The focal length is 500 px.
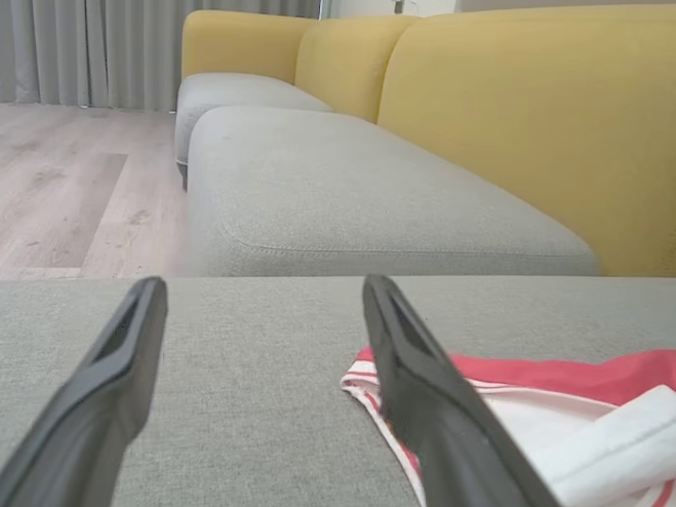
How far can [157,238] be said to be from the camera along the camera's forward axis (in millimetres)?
1360

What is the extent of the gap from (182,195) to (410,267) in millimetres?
1304

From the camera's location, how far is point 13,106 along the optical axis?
2.953 m

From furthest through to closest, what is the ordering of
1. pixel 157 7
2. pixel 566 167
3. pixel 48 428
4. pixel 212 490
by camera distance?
pixel 157 7
pixel 566 167
pixel 212 490
pixel 48 428

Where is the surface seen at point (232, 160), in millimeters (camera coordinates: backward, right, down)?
(-884, -190, -168)

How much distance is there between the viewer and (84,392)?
6.9cm

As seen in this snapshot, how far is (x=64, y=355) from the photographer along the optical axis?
10.87 inches

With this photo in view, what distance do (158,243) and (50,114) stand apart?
6.972 ft

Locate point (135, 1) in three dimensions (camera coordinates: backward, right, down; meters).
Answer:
(-3.080, -1.310, -1.651)

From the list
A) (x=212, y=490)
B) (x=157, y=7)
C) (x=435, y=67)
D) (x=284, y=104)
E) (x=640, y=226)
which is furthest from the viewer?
(x=157, y=7)

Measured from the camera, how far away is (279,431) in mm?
249

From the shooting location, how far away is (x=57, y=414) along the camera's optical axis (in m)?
0.064

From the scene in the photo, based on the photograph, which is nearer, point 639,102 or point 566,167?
point 639,102

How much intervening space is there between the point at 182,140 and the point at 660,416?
1712 millimetres

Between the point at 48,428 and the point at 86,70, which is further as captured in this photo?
the point at 86,70

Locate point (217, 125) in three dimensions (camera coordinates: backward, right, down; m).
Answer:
(-1.204, -0.296, -0.316)

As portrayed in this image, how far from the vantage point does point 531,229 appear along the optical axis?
742 millimetres

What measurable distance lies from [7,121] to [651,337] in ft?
10.077

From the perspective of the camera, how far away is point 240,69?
2643mm

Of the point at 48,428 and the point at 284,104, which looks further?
the point at 284,104

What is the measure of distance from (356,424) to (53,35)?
3645 mm

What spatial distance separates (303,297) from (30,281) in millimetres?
221

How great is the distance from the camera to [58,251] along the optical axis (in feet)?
3.939
